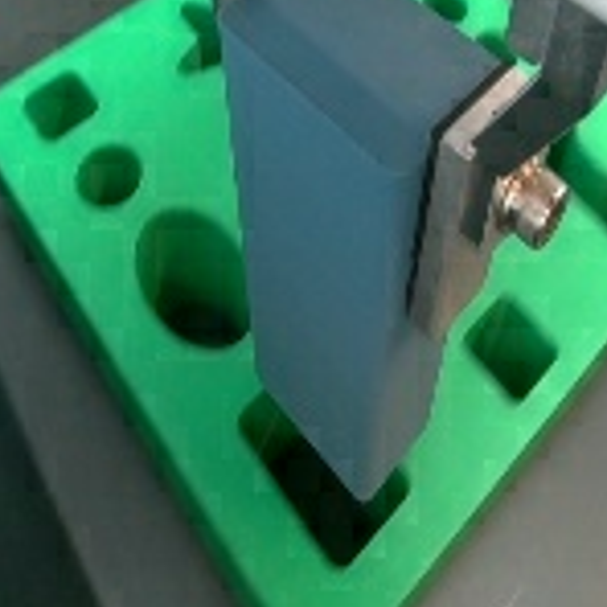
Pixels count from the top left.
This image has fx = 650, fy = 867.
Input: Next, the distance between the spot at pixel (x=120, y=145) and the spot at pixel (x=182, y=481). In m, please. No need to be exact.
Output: 0.11
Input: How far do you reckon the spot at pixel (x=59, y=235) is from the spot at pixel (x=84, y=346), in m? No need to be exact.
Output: 0.05
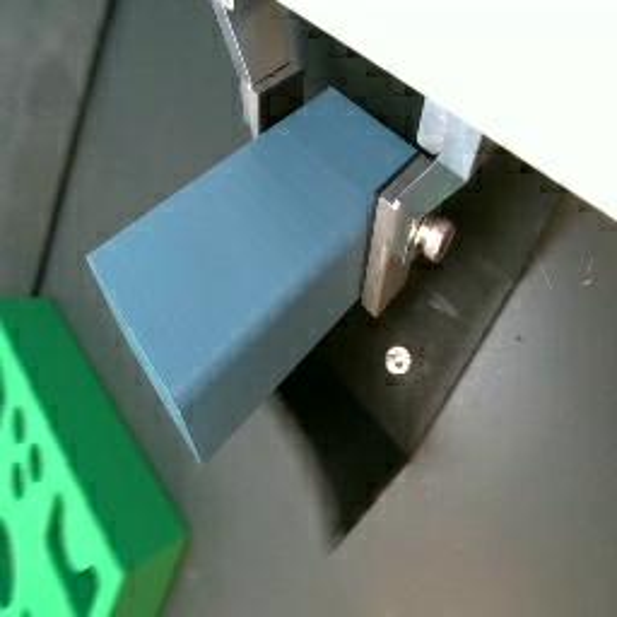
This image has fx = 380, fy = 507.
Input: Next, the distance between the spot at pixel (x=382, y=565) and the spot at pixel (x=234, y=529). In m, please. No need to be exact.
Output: 0.09
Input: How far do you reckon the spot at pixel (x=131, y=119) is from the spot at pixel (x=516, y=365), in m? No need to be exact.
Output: 0.29
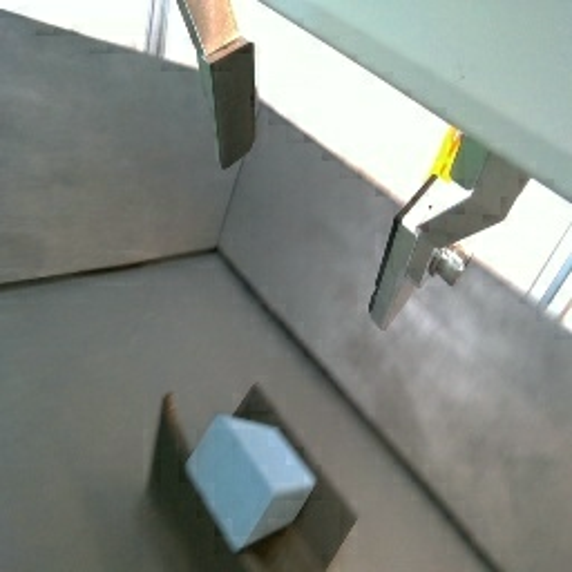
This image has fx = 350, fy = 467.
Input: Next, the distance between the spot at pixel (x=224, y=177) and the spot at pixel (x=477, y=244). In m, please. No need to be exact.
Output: 0.38
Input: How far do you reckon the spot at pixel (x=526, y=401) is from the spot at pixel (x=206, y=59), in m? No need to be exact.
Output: 0.40
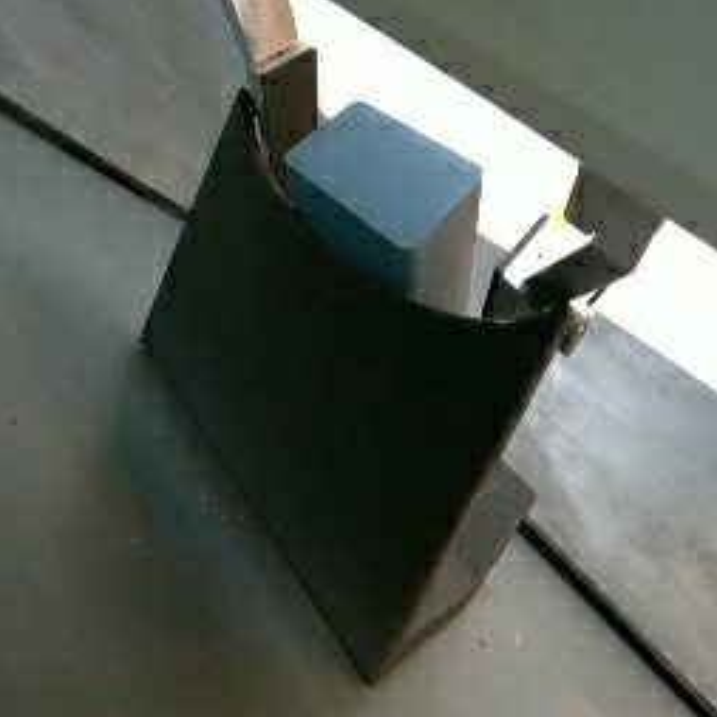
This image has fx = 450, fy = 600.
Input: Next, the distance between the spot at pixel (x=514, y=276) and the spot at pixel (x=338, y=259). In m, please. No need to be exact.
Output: 0.04
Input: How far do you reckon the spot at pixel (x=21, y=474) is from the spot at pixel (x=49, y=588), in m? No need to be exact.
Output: 0.02
